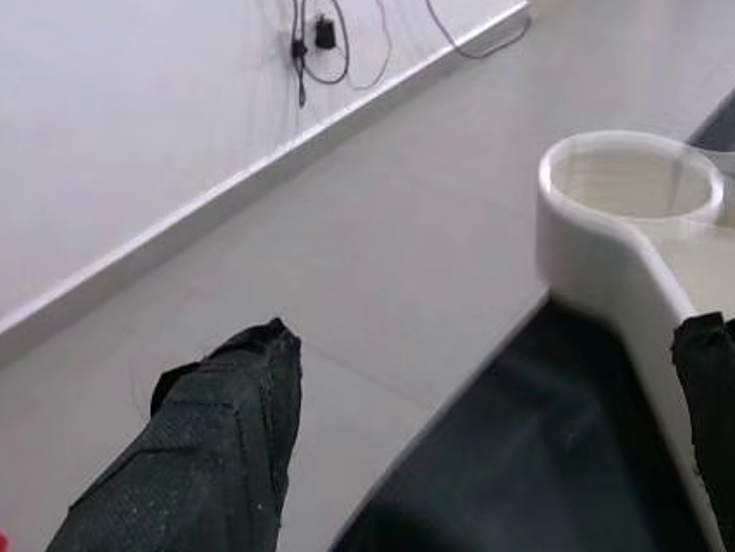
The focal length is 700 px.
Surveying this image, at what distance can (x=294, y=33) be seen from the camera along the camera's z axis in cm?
132.5

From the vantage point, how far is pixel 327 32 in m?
1.387

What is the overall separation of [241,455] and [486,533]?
141 millimetres

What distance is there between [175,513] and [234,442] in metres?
0.013

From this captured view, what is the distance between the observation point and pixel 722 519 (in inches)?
3.20

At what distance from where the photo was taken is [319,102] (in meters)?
1.435

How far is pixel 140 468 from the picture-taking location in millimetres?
71

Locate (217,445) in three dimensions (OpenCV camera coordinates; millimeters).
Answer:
(-15, 17, 73)

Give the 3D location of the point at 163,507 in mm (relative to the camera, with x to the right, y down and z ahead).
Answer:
(-18, 21, 65)

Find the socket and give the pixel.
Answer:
(632, 184)

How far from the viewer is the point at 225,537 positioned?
0.073m

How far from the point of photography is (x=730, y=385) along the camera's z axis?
0.081 m

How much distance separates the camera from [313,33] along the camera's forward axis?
53.65 inches
